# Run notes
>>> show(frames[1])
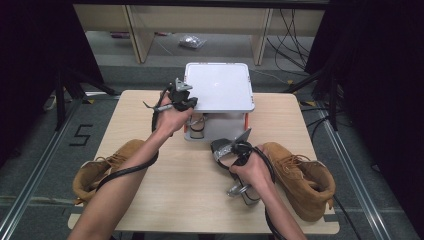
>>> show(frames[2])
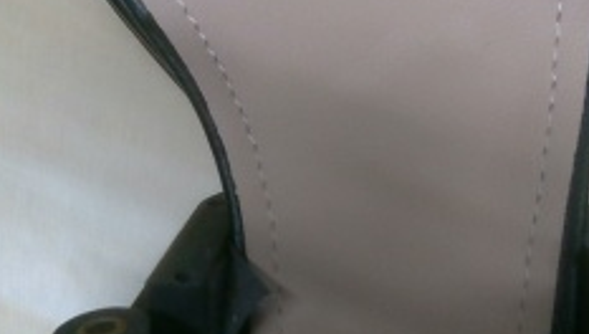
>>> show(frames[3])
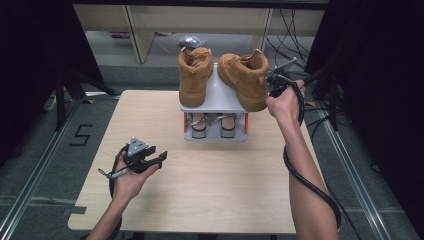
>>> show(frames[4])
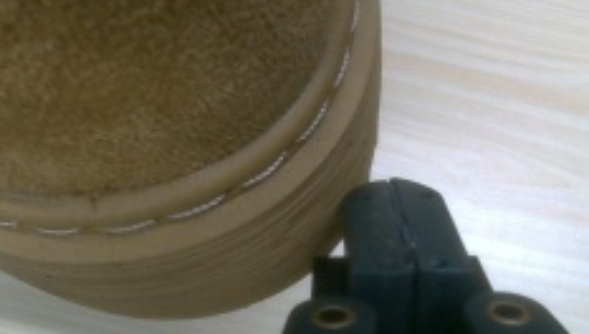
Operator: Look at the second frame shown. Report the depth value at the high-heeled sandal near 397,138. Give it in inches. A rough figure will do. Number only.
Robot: 3
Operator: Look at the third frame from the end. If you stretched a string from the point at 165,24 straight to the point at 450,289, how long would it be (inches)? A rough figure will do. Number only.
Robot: 2
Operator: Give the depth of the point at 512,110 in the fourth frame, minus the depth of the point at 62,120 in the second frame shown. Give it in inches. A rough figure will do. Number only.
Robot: 7
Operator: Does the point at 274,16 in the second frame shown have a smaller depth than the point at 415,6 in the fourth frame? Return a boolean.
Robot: True
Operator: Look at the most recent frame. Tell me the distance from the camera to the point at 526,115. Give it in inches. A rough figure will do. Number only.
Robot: 13
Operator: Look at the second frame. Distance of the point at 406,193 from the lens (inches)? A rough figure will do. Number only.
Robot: 3
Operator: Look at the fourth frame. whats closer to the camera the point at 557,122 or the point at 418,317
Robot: point at 418,317
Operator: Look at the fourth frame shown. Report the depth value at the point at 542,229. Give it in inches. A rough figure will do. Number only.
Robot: 11
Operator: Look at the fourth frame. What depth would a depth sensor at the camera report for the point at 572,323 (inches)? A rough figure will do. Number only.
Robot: 11
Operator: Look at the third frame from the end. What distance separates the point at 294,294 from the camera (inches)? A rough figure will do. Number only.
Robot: 3
